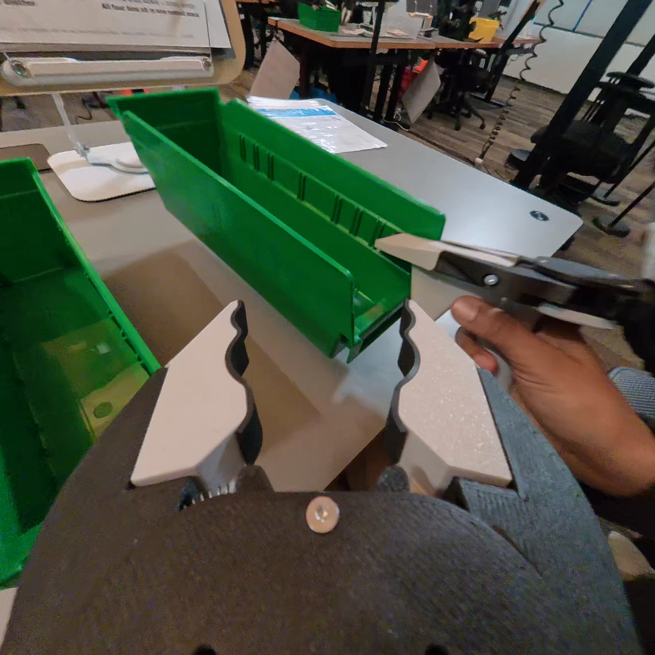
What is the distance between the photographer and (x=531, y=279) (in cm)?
14.3

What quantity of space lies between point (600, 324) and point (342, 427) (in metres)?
0.179

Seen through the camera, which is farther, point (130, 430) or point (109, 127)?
point (109, 127)

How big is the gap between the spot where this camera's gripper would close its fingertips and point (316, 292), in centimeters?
2.6

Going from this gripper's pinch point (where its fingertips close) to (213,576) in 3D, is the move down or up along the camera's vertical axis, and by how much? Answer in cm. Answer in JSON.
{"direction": "down", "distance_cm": 5.3}

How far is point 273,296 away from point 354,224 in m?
0.093

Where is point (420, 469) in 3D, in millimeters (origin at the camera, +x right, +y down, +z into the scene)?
(23, 35, 68)

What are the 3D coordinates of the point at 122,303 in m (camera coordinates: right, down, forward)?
(-0.211, -0.025, 0.283)

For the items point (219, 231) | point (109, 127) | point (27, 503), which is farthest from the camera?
point (109, 127)

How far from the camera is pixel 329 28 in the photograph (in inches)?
78.19

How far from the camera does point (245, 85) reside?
129.59 inches

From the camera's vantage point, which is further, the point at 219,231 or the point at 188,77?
the point at 188,77

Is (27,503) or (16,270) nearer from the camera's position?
(27,503)

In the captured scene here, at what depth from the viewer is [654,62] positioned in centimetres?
411.1

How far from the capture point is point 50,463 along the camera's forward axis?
191 mm

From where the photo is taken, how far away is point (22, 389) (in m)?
0.218

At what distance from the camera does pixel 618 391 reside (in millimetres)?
159

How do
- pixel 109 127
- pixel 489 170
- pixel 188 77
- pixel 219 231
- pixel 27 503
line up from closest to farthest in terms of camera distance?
pixel 27 503 < pixel 219 231 < pixel 188 77 < pixel 109 127 < pixel 489 170

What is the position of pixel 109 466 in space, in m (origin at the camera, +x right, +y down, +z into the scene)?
(-0.049, 0.031, 0.061)

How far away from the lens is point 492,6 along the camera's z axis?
146.28 inches

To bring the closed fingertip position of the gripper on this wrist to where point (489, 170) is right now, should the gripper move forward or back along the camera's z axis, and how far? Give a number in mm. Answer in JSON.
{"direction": "forward", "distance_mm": 2358}

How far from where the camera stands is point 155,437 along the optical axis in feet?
0.221

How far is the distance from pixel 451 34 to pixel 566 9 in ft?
12.755

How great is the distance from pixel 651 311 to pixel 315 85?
3.201m

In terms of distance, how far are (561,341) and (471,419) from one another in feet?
0.478

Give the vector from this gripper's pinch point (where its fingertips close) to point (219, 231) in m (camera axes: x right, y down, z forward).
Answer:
(-0.091, -0.066, 0.077)

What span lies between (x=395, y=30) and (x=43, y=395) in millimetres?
3490
